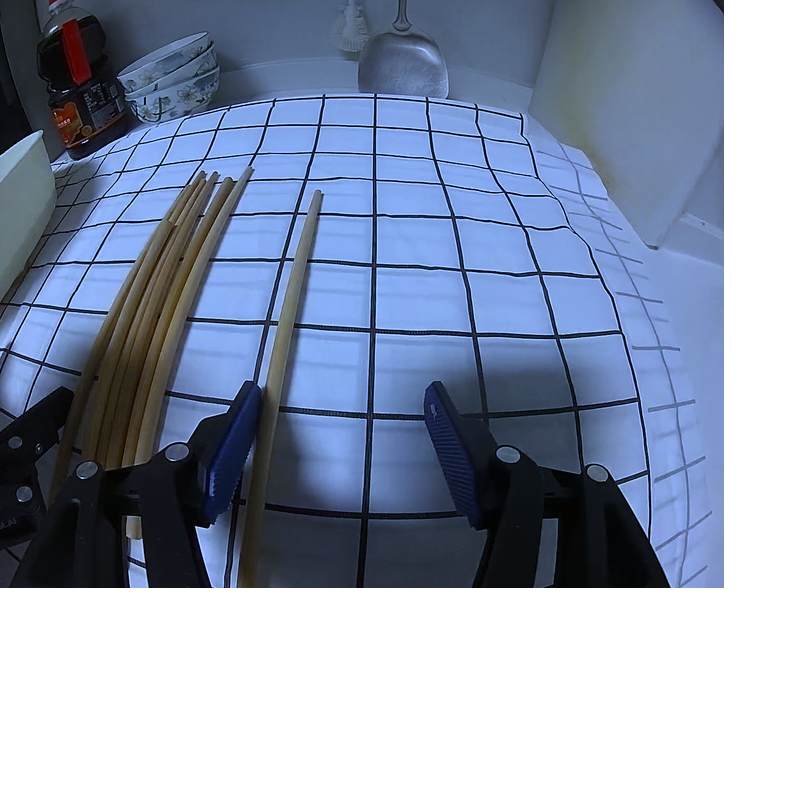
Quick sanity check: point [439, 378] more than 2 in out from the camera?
Yes.
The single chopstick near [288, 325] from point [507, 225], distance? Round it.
6 in.
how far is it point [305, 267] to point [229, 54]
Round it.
14 in.
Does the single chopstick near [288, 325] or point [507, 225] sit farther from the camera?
Point [507, 225].
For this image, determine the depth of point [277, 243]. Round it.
7 in.
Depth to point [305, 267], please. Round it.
6 in.
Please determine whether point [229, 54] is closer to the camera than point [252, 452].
No.
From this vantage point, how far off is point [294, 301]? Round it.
6 in.
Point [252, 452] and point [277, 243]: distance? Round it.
4 in.
